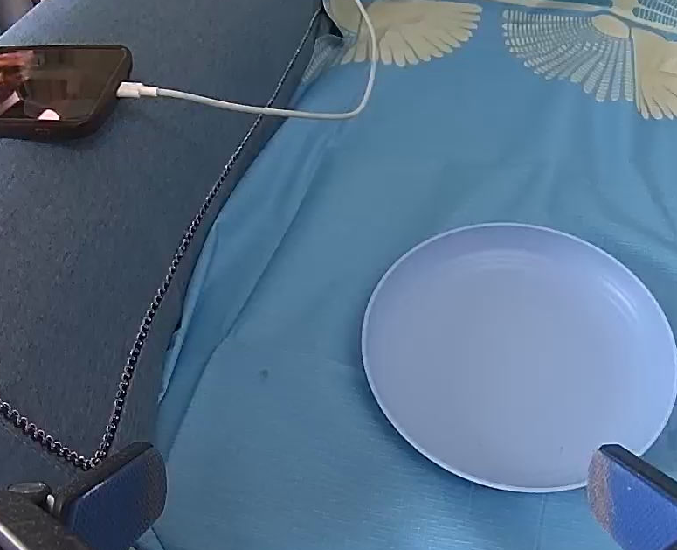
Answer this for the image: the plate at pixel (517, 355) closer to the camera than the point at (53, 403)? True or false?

false

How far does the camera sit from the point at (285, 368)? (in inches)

Depth: 16 in.

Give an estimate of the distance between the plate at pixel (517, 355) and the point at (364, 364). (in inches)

That's roughly 4 in.

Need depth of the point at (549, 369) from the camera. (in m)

Depth: 0.39 m.

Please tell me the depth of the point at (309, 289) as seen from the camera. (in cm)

Roughly 45 cm from the viewpoint.

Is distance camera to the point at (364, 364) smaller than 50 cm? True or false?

true

